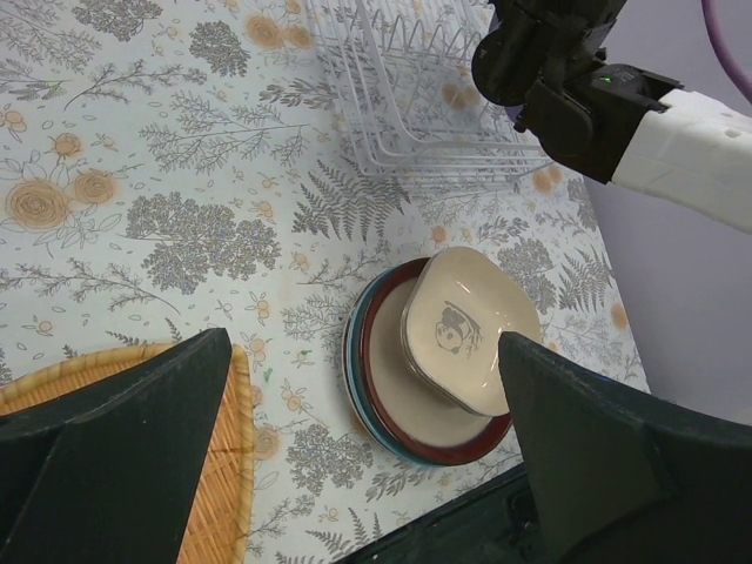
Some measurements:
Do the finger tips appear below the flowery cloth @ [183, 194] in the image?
Yes.
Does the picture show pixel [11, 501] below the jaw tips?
Yes.
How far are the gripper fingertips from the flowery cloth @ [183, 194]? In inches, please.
About 12.4 inches.
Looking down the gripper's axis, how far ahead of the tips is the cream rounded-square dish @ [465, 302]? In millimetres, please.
About 210 millimetres.
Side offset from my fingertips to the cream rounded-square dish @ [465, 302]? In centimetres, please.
Right: 10.2 centimetres.
